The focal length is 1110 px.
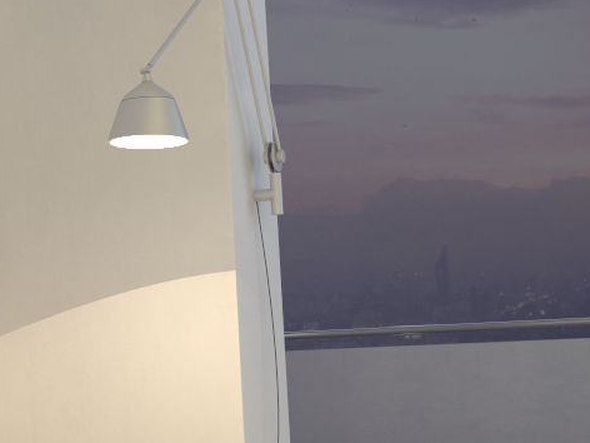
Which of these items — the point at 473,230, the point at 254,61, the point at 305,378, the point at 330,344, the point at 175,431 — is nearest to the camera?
the point at 175,431

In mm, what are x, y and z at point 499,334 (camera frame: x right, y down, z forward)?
(1872, 1033, 10352)

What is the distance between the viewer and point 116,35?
9.10 feet

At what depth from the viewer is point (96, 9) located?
280 cm

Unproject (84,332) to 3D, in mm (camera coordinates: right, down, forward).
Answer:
(-523, 274, 2746)

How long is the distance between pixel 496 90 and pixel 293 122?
2.15 meters

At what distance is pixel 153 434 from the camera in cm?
267

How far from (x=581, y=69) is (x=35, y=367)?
915 centimetres

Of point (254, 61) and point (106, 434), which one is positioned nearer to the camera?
point (106, 434)

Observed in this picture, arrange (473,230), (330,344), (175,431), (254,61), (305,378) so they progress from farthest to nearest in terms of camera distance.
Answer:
1. (473,230)
2. (330,344)
3. (305,378)
4. (254,61)
5. (175,431)

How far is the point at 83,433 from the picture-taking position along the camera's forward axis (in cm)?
273

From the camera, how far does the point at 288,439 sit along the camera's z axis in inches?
115

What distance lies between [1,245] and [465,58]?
26.9ft

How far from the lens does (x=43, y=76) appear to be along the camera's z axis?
9.28ft

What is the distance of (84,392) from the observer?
274 centimetres

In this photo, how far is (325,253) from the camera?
9.75m

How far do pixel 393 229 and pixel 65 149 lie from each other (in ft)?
24.2

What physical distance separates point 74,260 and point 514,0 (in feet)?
28.8

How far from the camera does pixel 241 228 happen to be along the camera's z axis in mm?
2708

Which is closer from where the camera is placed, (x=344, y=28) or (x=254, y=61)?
(x=254, y=61)

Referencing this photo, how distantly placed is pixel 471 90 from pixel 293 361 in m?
4.85

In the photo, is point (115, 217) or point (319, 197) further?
point (319, 197)

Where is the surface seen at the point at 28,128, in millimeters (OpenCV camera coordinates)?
(-691, -241, 2833)
